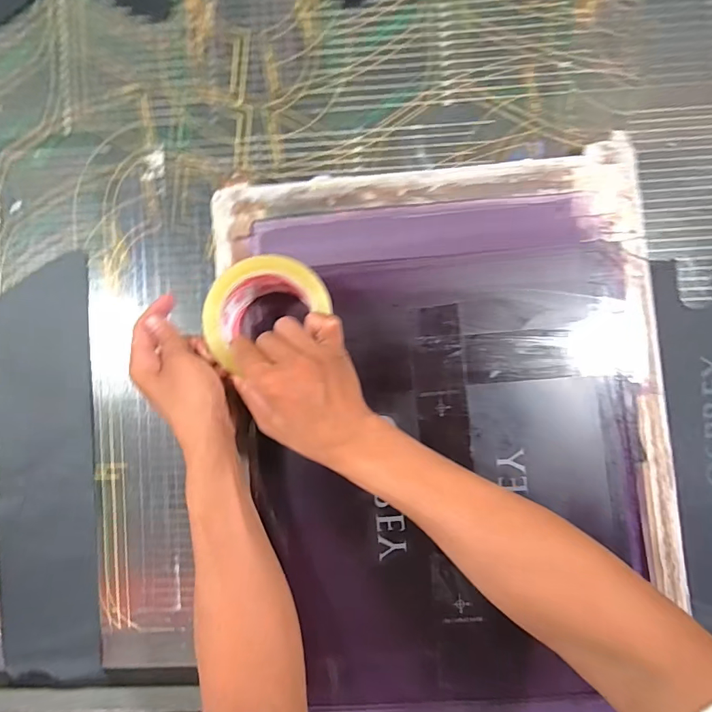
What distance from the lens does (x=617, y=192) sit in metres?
0.429

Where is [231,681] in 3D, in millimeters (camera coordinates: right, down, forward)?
(-94, 246, 305)

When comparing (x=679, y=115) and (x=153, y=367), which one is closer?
(x=153, y=367)

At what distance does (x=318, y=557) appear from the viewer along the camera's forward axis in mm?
382

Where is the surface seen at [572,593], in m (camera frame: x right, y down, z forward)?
(0.126, 0.140, 0.245)

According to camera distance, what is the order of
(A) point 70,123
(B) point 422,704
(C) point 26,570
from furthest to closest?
(A) point 70,123 > (C) point 26,570 > (B) point 422,704

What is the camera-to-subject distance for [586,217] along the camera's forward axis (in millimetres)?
431

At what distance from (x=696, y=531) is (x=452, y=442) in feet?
0.884

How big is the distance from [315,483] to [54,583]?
31.0 cm

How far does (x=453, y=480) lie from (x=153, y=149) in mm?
450

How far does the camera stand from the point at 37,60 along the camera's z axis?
1.643 ft

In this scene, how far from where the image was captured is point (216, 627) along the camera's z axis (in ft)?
1.040

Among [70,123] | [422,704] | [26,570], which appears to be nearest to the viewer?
[422,704]

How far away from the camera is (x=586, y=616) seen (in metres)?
0.237

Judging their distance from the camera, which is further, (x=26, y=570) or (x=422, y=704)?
(x=26, y=570)

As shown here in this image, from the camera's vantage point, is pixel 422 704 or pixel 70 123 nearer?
pixel 422 704

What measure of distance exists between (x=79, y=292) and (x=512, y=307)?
0.437m

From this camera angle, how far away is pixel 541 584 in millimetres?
254

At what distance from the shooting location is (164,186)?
1.582ft

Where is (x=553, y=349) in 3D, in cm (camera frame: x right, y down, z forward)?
(18.1, -0.1, 41.1)

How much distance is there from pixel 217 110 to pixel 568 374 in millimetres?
441

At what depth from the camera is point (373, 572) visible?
37.8 centimetres

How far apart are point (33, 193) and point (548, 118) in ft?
1.767
